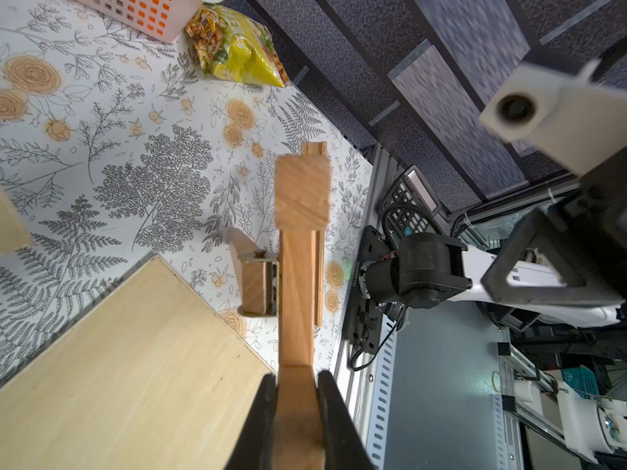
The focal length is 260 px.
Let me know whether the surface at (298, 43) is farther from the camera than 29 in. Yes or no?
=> no
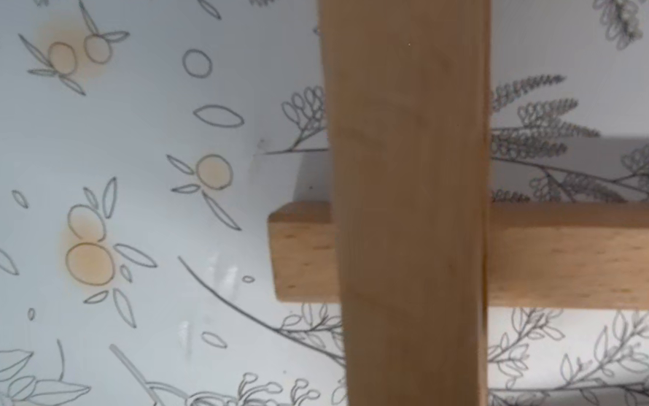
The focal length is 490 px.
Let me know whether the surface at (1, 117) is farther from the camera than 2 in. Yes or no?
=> yes
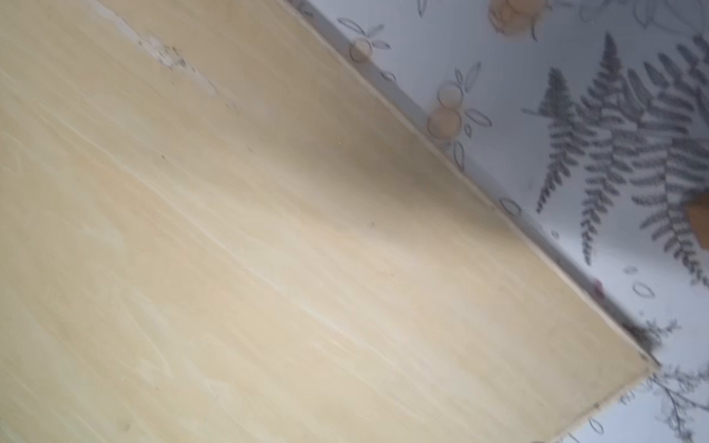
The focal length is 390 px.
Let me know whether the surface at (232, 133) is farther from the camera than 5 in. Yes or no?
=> yes
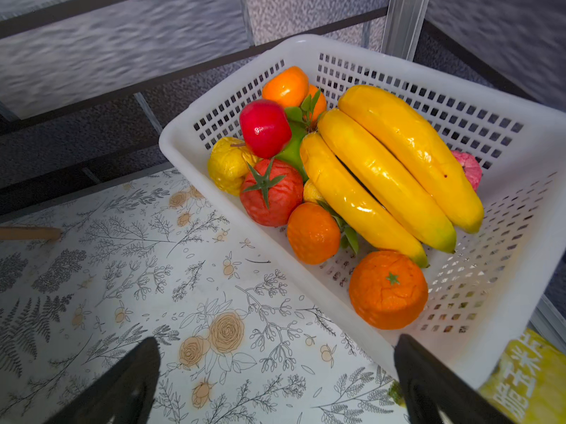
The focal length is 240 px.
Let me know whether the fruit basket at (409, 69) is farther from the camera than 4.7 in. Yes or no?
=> yes
